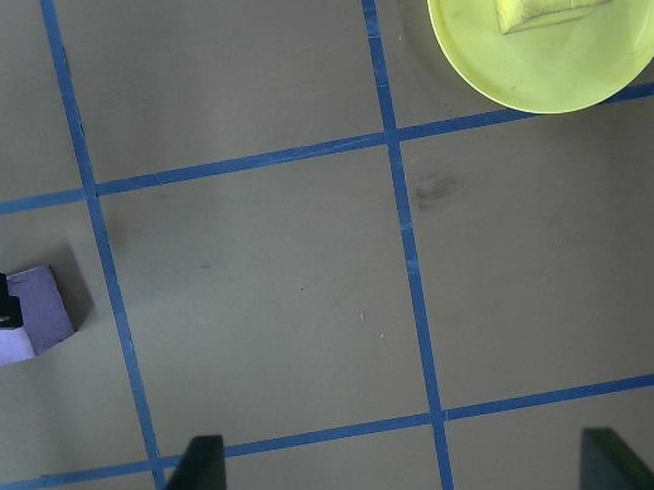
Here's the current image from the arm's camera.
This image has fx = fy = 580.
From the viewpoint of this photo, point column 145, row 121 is 46.2cm away.
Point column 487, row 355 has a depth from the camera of 48.5cm.
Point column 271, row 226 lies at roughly 47.3cm from the camera.
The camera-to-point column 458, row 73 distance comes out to 44.4cm.
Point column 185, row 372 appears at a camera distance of 49.9cm.
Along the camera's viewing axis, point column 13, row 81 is 46.0cm out.
